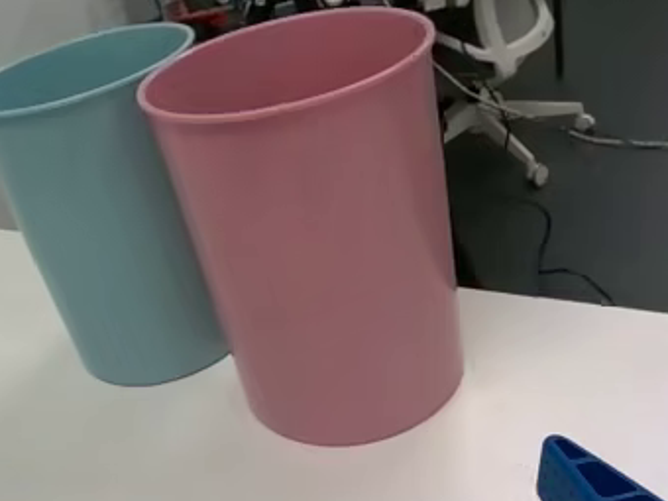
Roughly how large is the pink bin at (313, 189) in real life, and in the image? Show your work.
Actual span ≈ 26.3 cm
Opposite edges: (282, 20), (320, 443)
Span in pixels = sqrt((320 - 282)^2 + (443 - 20)^2) = 425 px
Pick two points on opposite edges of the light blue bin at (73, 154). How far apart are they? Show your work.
Actual span ≈ 26.0 cm
Opposite edges: (73, 43), (111, 382)
Span in pixels = sqrt((111 - 73)^2 + (382 - 43)^2) = 341 px
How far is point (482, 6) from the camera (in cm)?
213.5
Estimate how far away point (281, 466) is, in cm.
46.6
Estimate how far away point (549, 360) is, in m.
0.491
